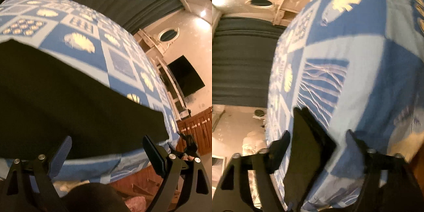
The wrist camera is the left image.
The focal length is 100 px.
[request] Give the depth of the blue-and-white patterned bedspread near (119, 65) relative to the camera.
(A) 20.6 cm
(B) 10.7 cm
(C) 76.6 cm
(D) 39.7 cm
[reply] D
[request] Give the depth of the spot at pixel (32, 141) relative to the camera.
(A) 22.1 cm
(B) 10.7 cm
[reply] B
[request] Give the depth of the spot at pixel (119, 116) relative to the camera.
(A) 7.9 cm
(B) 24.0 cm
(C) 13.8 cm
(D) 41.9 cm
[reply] B
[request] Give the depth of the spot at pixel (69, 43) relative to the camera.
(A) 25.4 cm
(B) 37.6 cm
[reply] A
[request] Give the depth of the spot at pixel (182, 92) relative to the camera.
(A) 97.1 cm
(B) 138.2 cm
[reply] B
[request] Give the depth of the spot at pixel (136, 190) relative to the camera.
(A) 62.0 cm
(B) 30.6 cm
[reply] A
